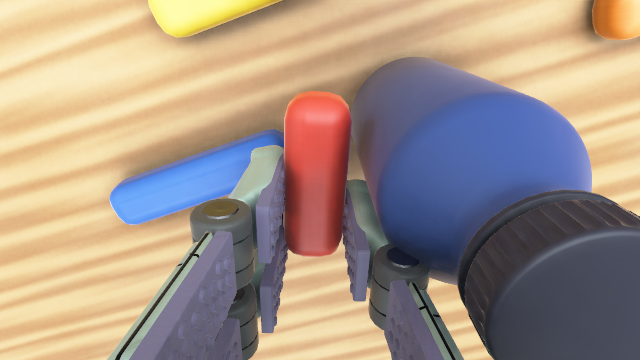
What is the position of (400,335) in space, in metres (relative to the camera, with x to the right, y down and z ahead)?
(0.018, 0.035, 0.083)

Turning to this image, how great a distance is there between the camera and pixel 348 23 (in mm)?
162

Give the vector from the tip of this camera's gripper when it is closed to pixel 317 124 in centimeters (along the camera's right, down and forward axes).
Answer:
(0.1, -3.2, -1.8)

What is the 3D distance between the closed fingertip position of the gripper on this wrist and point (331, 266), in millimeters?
90

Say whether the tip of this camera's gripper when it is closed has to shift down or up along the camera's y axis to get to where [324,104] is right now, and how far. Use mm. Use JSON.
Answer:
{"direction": "up", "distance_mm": 38}

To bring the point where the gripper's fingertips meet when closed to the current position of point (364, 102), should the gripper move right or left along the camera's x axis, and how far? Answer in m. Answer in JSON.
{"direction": "right", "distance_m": 0.020}

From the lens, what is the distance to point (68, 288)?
21.8 cm

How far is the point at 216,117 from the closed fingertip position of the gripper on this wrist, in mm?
80

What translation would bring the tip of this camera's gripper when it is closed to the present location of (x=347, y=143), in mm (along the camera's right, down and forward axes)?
(11, -27, -12)

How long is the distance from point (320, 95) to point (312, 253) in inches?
2.19

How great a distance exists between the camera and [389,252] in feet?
0.323

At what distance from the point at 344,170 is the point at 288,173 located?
1.9 cm

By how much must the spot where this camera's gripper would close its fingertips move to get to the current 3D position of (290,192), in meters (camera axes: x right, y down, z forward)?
(-0.008, -0.011, -0.007)

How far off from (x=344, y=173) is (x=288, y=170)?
1.9 centimetres

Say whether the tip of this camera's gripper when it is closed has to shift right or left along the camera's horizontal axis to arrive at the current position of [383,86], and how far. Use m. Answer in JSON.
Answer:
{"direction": "right", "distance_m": 0.026}

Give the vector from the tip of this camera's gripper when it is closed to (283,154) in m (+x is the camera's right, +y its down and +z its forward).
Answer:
(-0.011, -0.024, -0.001)

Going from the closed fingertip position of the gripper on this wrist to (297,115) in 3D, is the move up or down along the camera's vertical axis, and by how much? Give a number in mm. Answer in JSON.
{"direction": "up", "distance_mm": 35}

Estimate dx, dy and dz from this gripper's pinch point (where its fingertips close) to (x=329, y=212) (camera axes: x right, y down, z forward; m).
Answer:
(0.005, -0.004, -0.005)

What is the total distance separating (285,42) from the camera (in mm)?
164

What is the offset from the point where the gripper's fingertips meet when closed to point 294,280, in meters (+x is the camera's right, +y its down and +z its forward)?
(-0.013, 0.044, 0.086)
